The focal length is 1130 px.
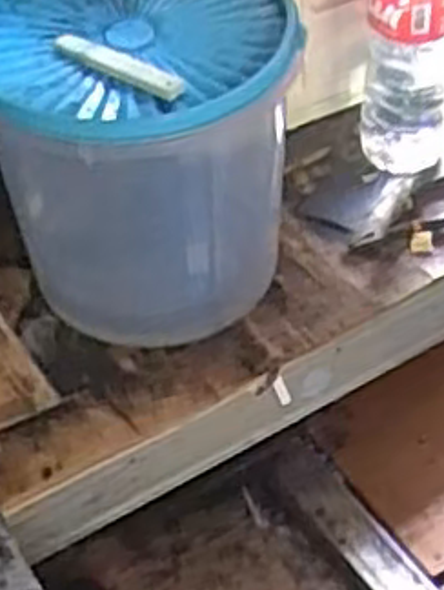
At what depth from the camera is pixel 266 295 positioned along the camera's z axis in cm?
77.0

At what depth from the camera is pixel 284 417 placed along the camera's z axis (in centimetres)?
78.2

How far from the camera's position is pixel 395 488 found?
1.634 meters

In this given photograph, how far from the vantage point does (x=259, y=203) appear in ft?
2.517

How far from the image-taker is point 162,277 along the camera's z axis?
75.8 cm

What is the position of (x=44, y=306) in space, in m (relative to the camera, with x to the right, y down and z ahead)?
(-0.116, 0.008, 0.756)

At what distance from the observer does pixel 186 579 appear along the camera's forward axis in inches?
58.89

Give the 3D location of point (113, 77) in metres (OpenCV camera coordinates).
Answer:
(-0.059, -0.119, 0.638)

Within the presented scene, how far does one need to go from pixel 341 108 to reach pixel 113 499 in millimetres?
362

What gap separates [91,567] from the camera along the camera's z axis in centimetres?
147.1

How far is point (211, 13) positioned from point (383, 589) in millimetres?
987

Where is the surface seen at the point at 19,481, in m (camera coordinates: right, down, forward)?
(-0.120, 0.111, 0.676)

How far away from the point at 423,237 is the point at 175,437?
0.762ft

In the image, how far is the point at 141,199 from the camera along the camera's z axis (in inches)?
29.47

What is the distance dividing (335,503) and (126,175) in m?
0.880

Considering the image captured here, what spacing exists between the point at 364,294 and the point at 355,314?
0.064 feet

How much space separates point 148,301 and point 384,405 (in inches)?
34.02

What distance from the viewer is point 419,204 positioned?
82.5cm
